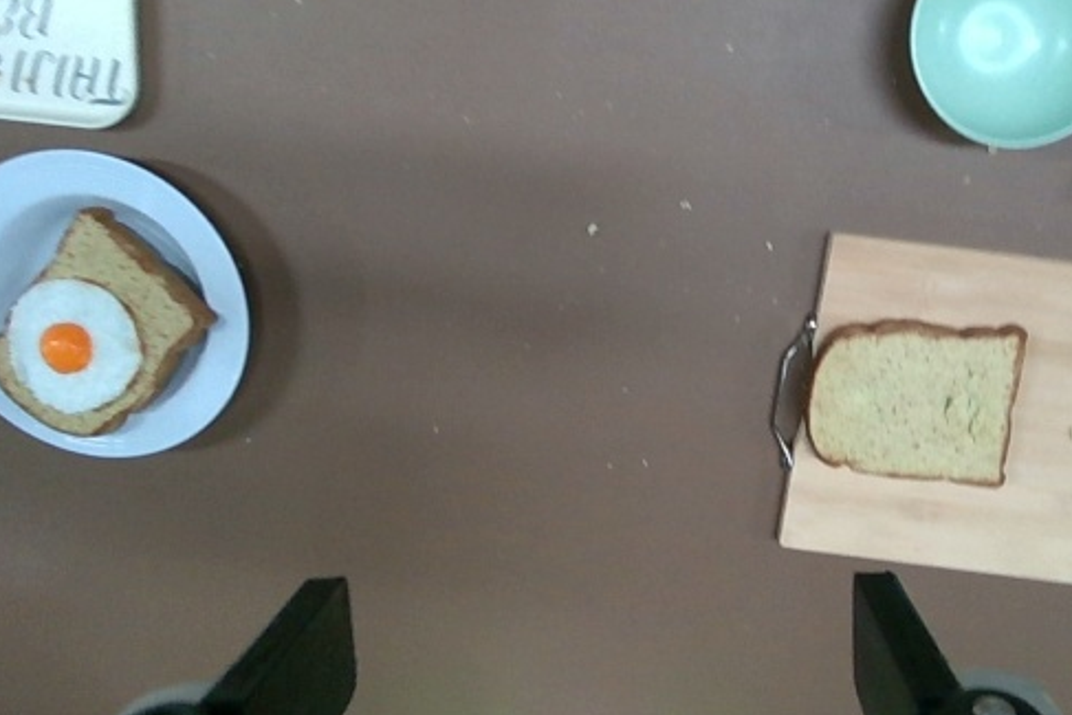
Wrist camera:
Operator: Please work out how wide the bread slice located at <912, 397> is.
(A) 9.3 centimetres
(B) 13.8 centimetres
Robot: (B) 13.8 centimetres
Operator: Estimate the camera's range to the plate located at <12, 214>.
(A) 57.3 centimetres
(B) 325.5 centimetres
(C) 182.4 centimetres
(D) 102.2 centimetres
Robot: (A) 57.3 centimetres
